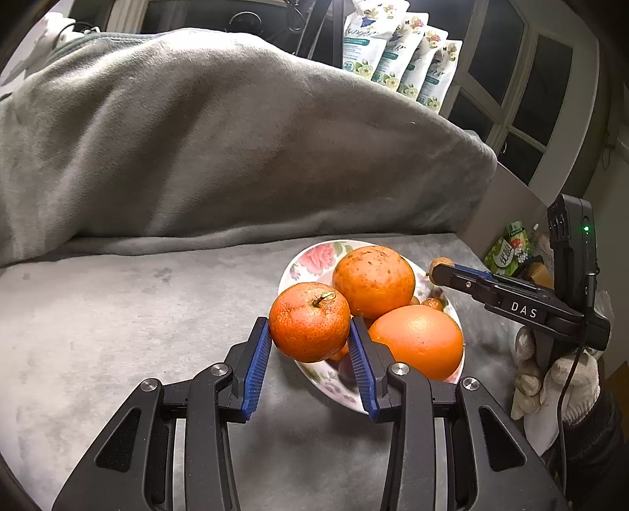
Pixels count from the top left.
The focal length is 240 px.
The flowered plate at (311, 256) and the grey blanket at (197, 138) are 149 mm apart.
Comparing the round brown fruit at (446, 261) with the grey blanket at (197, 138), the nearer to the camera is the grey blanket.
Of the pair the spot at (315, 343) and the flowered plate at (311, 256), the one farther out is the flowered plate at (311, 256).
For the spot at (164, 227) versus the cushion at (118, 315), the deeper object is the spot at (164, 227).
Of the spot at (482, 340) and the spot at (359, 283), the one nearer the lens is the spot at (359, 283).
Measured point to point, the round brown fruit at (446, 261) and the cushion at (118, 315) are 300 mm apart.
